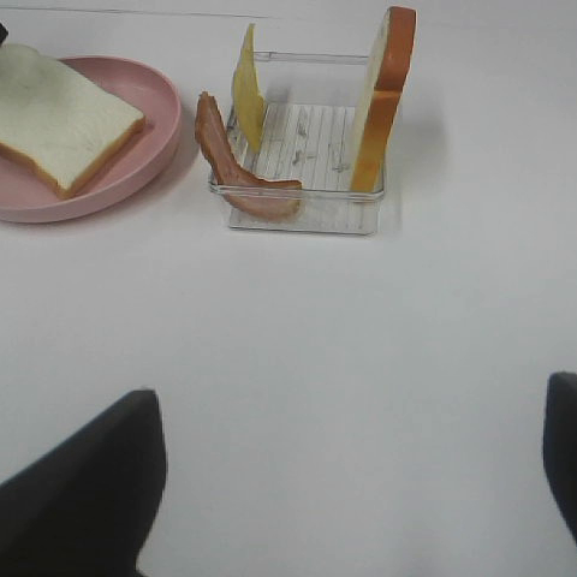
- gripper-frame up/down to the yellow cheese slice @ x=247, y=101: up: 2.0 centimeters
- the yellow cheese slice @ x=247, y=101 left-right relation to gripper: left
